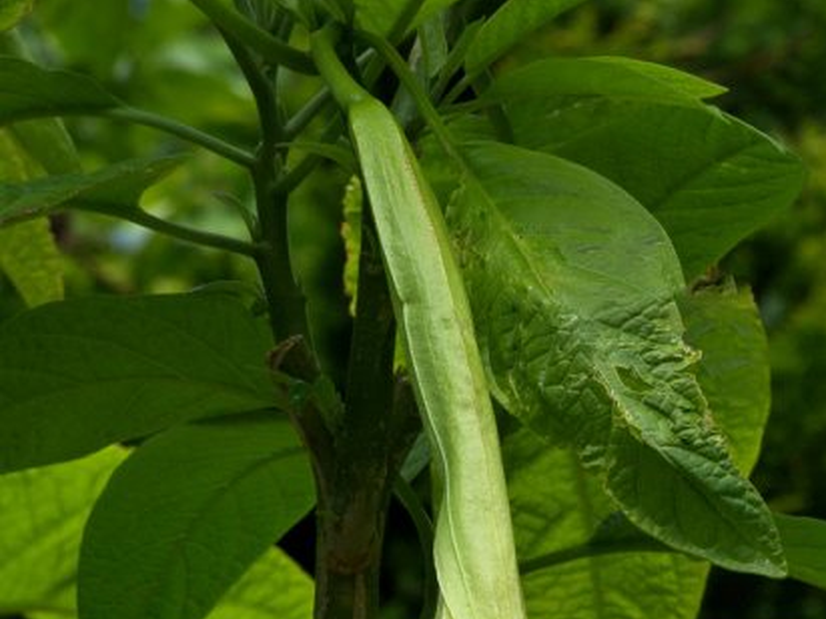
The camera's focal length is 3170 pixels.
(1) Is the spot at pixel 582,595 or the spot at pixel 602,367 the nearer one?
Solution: spot at pixel 602,367
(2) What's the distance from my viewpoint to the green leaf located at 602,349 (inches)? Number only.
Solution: 29.8
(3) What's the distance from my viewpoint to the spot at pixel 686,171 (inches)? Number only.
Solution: 34.9
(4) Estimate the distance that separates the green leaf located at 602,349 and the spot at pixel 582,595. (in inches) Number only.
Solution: 8.8
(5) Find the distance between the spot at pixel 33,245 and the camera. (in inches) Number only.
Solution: 40.8
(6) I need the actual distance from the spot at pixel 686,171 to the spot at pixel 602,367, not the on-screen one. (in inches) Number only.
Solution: 6.1
